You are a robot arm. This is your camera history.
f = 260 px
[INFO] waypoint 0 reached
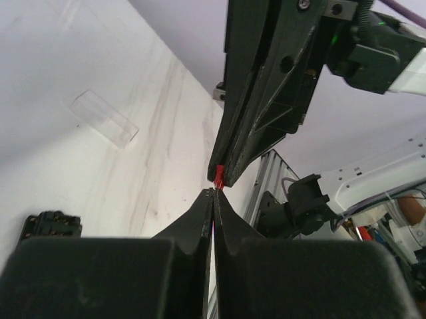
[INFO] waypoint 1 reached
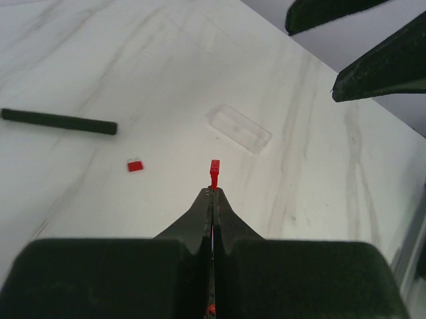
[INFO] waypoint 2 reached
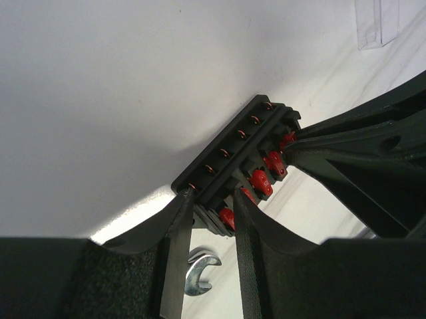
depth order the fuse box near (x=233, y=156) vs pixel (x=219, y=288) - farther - Pixel (x=219, y=288).
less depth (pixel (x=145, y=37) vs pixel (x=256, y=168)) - Pixel (x=145, y=37).
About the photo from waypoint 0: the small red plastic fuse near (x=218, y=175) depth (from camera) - 16cm.
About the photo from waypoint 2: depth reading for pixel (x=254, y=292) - 6cm.
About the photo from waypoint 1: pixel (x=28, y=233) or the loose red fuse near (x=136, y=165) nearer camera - Pixel (x=28, y=233).
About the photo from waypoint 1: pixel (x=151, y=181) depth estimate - 33cm.
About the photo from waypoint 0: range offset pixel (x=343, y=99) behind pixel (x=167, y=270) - 62cm.
